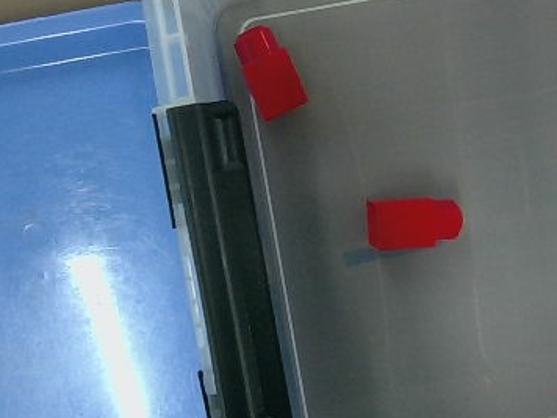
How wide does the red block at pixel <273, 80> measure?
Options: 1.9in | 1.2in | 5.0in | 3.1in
1.2in
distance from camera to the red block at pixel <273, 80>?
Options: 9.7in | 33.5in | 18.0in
18.0in
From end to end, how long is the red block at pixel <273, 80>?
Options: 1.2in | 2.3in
2.3in
